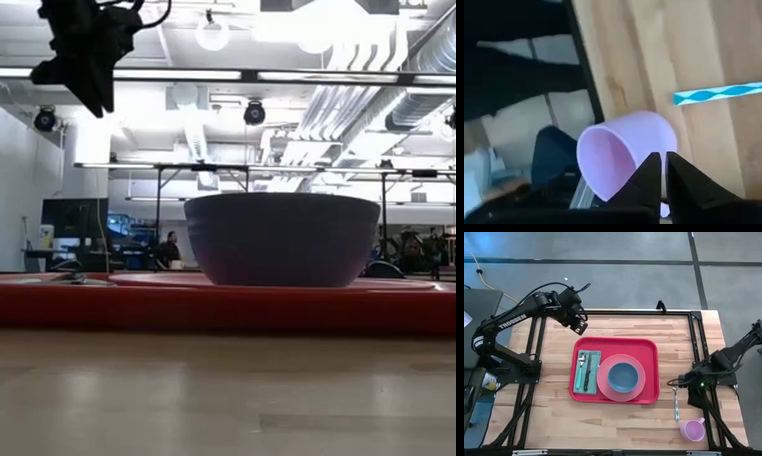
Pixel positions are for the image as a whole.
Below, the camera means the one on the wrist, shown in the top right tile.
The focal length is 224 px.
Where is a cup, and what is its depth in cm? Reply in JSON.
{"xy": [622, 159], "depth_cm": 28.4}
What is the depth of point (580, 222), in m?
0.035
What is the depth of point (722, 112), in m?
0.232
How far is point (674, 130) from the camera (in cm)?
27.2
